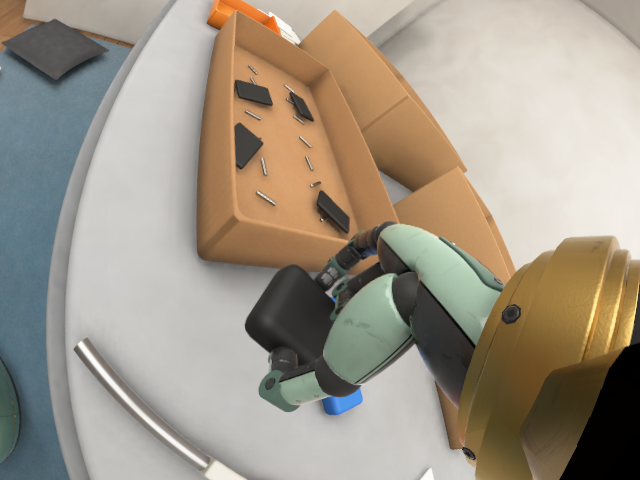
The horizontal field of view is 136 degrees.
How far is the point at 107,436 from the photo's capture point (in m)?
0.124

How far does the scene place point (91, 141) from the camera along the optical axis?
246 mm

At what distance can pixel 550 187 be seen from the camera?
43.41 inches

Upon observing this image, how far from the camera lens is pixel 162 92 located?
1.039ft

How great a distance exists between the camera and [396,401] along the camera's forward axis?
0.379 meters

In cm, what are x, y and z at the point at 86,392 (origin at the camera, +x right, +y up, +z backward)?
(-18.2, -11.9, -13.0)

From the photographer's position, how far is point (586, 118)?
910 mm

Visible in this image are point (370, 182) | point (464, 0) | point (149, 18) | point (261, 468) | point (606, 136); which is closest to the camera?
point (261, 468)

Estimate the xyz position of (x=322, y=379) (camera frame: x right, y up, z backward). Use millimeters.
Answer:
(1, -48, -85)

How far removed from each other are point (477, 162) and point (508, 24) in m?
1.247

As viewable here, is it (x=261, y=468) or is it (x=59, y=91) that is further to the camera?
(x=59, y=91)

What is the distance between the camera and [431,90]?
5.560 feet

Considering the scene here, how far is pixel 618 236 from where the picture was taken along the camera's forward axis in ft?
2.577

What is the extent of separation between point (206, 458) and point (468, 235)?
54.7 centimetres

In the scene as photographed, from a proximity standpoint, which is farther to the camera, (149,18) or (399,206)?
(149,18)

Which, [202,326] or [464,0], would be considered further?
[464,0]

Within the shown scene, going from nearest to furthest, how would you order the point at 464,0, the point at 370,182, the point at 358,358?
the point at 358,358 < the point at 370,182 < the point at 464,0

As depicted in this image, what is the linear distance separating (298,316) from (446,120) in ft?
6.305

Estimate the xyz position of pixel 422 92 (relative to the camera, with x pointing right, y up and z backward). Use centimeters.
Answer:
(78.1, 112.4, -174.9)

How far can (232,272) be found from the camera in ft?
0.948

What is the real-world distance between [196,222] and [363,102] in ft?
1.777

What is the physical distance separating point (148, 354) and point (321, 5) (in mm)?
2079

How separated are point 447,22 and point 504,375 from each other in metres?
2.647
